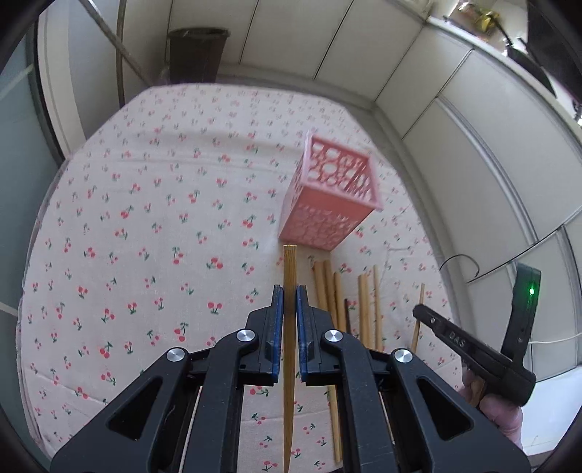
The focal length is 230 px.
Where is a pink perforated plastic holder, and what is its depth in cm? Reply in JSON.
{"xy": [332, 193], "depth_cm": 17.3}
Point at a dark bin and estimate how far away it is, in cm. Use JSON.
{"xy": [191, 66], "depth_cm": 60.2}
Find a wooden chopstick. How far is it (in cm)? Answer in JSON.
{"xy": [290, 250], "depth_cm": 12.4}
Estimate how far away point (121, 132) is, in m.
0.255
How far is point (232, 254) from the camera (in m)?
0.228
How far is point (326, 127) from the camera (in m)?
0.397
